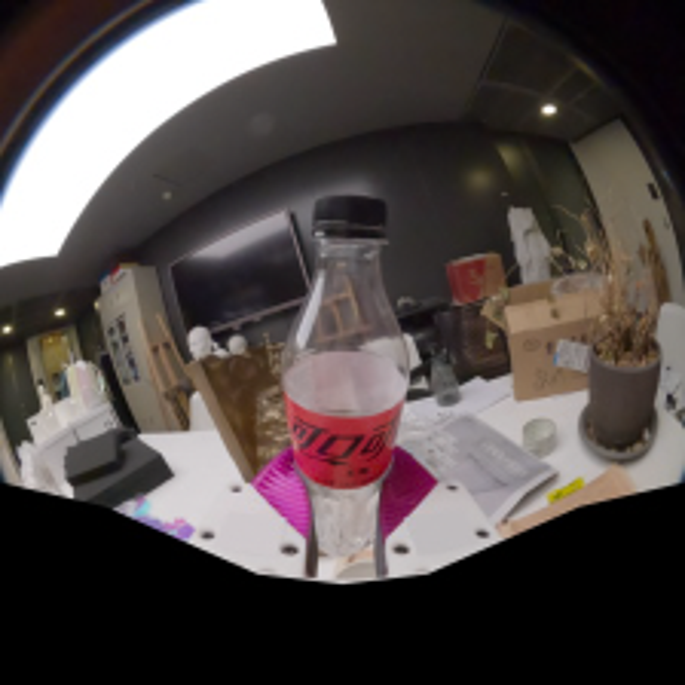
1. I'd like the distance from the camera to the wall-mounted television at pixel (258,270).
~2.297 meters.
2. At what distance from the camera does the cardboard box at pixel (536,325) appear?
~0.580 meters.
